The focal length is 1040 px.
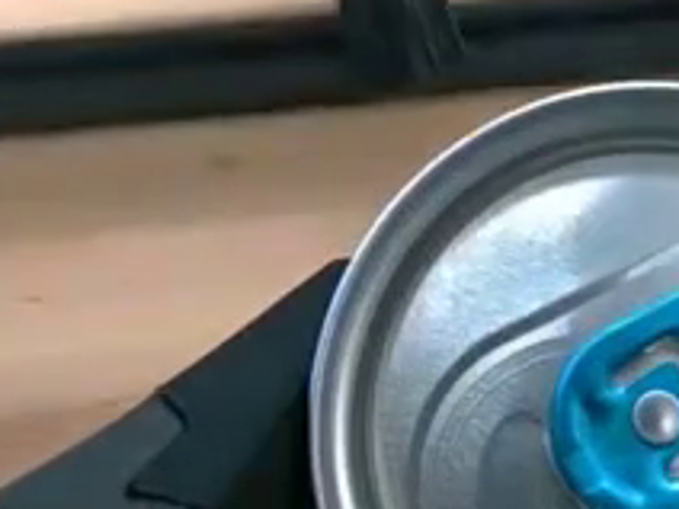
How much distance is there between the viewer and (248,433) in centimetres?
7.2

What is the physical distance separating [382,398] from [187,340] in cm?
17.9

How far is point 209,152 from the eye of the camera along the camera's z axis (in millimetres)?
263

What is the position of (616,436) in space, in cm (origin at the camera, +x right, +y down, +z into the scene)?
(2.0, 1.3, 7.6)

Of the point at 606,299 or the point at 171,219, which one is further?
the point at 171,219

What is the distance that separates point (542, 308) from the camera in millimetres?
80

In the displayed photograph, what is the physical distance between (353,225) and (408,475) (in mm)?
176

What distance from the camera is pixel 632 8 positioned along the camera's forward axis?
239mm

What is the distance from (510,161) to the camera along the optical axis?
0.082 meters

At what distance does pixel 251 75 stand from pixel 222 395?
0.605 feet

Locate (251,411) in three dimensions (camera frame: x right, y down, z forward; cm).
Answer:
(-0.5, 1.1, 7.5)

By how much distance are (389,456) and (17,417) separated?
7.68 inches

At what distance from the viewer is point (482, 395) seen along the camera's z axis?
0.080 meters

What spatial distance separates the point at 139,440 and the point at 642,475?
0.114ft

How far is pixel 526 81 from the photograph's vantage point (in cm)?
24.6

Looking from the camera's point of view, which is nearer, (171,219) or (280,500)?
(280,500)

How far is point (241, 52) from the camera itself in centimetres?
25.5

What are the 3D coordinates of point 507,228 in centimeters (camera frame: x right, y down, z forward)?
(1.4, -0.2, 8.2)

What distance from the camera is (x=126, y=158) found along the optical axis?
0.266 meters

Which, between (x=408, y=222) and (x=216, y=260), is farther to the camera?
(x=216, y=260)
